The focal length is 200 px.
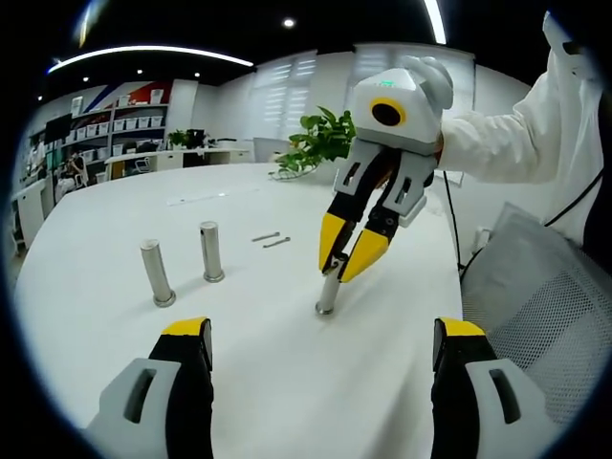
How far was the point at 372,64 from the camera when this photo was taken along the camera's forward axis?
2044 mm

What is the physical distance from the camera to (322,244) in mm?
169

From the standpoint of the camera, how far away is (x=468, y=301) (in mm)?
246

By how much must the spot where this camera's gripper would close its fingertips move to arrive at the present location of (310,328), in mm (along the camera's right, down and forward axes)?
(-11, 29, 57)

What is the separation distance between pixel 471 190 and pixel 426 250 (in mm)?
2162

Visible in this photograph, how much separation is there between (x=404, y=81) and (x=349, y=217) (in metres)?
0.118

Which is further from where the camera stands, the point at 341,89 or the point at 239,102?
the point at 239,102

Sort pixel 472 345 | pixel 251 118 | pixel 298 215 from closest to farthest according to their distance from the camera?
pixel 472 345 < pixel 298 215 < pixel 251 118

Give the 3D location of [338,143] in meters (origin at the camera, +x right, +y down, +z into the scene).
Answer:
(0.090, -0.388, 0.813)

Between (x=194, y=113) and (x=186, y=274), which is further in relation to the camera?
(x=194, y=113)

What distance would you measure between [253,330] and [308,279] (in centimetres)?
10.0

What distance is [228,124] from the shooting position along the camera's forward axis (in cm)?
415.7

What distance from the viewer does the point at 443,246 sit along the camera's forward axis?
16.95 inches

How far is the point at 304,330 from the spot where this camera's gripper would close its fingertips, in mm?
64

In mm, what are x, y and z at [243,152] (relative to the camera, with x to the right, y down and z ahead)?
(-1264, -1368, 3055)

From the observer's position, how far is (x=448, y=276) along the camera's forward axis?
0.974ft

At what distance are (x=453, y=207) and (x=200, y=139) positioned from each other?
425.2 centimetres

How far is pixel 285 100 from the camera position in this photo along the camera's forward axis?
3059 mm

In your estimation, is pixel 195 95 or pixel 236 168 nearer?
pixel 236 168

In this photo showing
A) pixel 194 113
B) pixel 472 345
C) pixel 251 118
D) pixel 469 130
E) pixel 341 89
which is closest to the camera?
pixel 472 345

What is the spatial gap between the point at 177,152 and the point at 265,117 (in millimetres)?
1930

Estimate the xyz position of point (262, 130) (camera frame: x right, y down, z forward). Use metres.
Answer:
(-1.098, -2.029, 3.508)

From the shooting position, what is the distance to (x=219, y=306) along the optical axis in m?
0.172

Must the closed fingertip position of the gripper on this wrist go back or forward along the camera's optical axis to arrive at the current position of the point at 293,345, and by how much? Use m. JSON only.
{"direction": "forward", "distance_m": 0.036}

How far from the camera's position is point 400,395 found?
112 millimetres

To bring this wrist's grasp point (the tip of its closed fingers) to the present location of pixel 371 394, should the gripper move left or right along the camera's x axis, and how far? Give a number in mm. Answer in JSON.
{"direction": "right", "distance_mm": 37}

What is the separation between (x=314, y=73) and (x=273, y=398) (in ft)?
12.308
